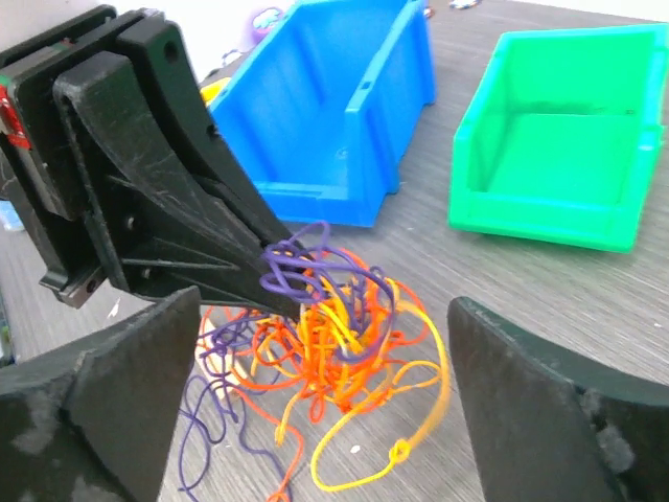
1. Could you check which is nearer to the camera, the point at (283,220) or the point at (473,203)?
The point at (473,203).
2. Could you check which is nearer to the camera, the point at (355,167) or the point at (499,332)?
The point at (499,332).
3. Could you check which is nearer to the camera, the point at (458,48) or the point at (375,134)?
The point at (375,134).
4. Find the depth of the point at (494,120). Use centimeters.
Roughly 37.3 centimeters.
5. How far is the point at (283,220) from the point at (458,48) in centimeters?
Roughly 32.0 centimeters.
